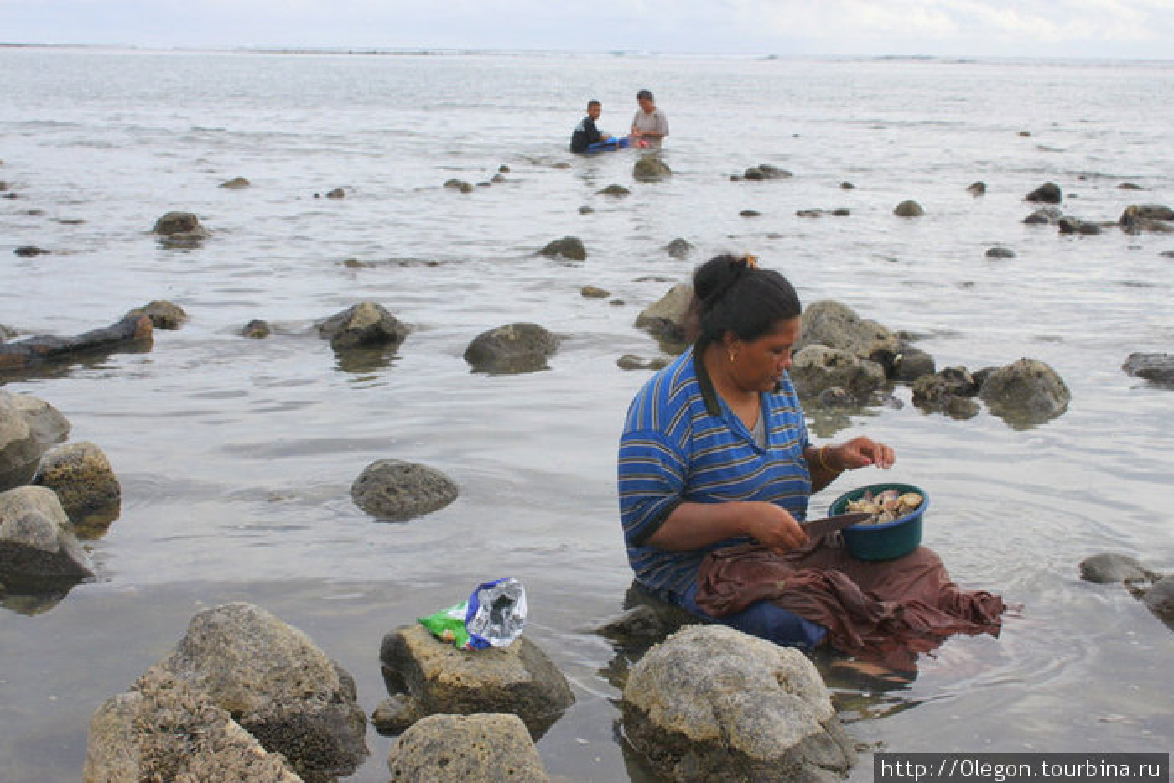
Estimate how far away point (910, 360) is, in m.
9.172
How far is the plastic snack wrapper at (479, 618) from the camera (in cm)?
439.8
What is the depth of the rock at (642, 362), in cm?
945.3
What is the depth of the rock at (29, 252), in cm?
1401.6
